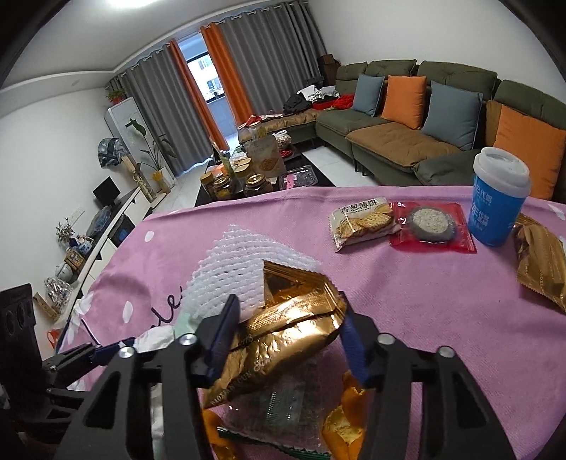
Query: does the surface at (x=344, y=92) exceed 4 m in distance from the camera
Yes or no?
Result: no
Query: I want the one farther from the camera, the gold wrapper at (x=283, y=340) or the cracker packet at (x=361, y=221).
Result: cracker packet
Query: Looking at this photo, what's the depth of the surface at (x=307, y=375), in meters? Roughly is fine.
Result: 0.10
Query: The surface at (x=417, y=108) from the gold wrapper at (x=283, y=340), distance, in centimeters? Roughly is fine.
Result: 165
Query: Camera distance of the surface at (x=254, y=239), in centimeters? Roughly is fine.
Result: 21
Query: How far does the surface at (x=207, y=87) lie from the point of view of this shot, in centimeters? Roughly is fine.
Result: 278
